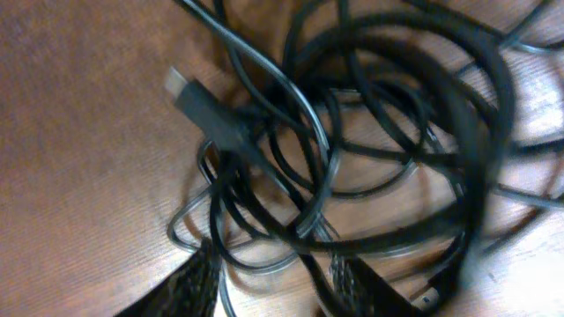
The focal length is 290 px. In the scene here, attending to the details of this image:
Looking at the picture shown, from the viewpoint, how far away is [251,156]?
0.362ft

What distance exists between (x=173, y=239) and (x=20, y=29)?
105mm

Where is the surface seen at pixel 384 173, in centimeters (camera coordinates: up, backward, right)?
(-0.6, -12.6, 4.5)

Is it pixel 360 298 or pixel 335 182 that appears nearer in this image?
pixel 360 298

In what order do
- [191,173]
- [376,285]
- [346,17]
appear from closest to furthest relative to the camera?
[376,285]
[346,17]
[191,173]

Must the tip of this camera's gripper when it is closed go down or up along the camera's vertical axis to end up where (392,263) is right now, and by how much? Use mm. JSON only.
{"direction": "down", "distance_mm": 19}

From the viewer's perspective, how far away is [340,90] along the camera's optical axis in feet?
0.362

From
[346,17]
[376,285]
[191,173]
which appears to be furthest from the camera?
[191,173]

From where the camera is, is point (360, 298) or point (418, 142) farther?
point (418, 142)

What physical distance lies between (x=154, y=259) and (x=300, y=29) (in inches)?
5.13

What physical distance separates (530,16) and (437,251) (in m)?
0.104

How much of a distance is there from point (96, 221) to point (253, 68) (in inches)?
4.22

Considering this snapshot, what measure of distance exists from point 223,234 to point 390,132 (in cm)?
8.9

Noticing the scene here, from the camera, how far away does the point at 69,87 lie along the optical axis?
0.114 metres

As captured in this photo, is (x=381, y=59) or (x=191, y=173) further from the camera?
(x=191, y=173)

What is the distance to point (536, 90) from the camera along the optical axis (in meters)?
0.112

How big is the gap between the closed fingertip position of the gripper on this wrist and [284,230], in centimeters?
1.9

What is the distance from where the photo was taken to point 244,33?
106mm

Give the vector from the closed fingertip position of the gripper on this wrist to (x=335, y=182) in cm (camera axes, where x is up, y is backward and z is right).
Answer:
(2.3, -3.3, 2.5)

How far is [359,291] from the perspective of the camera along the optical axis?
0.070m

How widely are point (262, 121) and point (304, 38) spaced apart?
3.5 cm

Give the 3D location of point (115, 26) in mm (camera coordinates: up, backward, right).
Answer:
(49, -105, -62)

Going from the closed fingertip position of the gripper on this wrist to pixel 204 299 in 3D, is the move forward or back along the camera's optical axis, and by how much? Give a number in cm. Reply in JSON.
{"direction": "back", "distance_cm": 2.3}

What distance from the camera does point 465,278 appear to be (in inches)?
5.85

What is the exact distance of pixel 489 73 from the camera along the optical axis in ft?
0.354

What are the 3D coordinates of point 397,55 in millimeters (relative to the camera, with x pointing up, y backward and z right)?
(37, -102, 41)

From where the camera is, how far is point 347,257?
0.286ft
